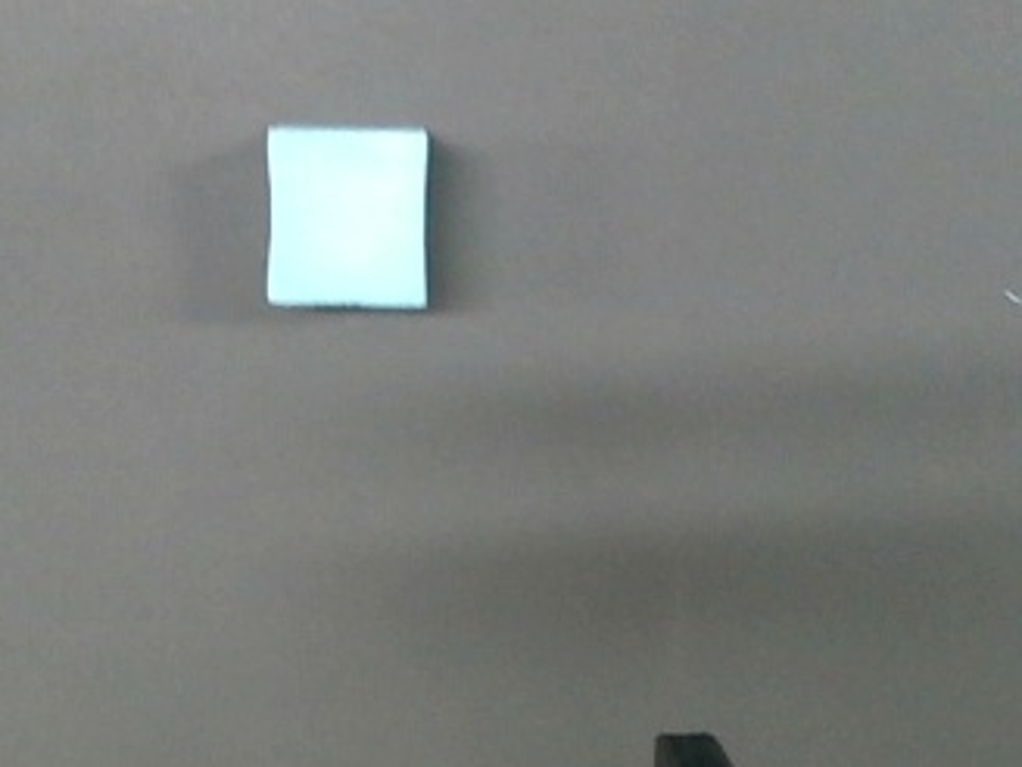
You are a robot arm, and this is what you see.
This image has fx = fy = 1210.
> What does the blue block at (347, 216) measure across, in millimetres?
About 59 mm
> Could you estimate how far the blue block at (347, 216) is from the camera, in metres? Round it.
About 0.45 m
